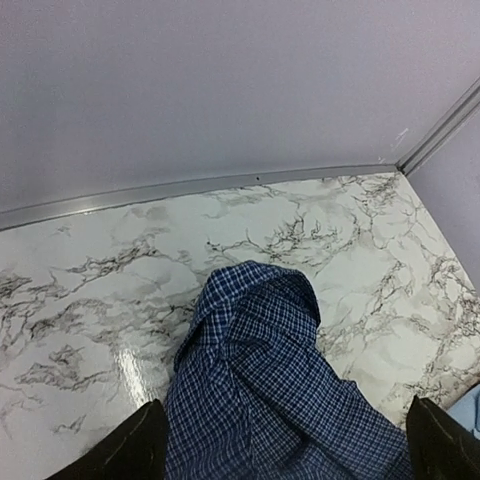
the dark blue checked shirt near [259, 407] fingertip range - 23cm
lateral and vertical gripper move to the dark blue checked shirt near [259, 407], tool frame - 3cm to the left / 18cm down
